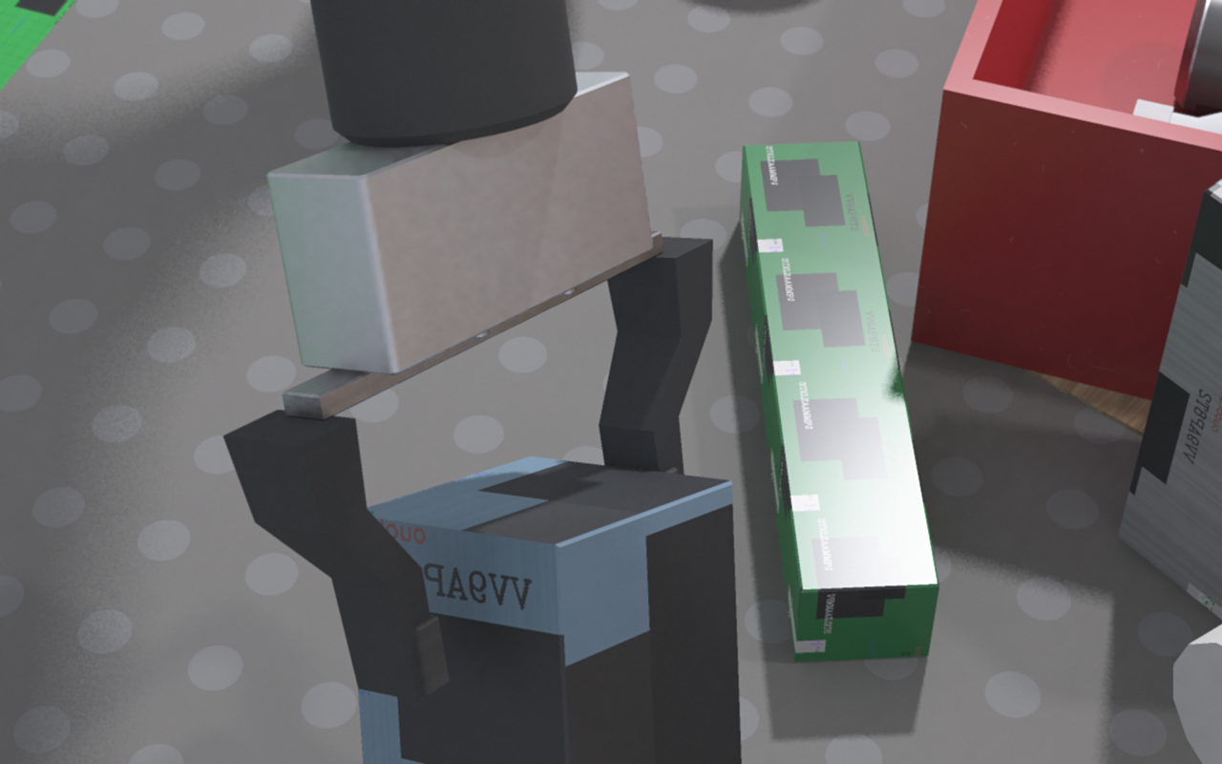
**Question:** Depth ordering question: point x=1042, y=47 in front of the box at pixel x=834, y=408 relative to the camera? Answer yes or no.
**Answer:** No.

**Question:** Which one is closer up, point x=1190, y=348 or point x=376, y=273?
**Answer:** The closer one is point x=376, y=273.

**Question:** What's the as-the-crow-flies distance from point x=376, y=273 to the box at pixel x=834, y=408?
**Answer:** My estimate is 12in.

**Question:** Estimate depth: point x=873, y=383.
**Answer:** 31in from the camera.

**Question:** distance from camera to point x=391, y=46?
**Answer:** 20in from the camera.

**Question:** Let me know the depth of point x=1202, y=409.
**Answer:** It's about 28in away.

